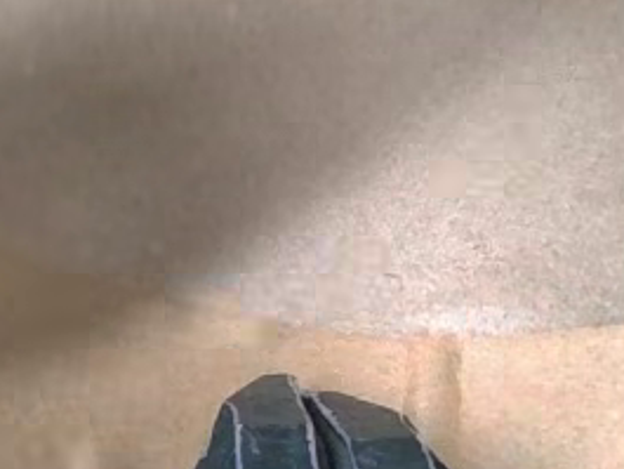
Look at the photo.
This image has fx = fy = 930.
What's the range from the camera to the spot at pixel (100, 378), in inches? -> 4.4
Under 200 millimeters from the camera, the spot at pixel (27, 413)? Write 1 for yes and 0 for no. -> 1
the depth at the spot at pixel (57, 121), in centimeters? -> 12.7
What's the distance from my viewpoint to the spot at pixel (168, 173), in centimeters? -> 12.6
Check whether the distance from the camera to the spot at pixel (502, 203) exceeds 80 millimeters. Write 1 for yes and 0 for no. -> 1
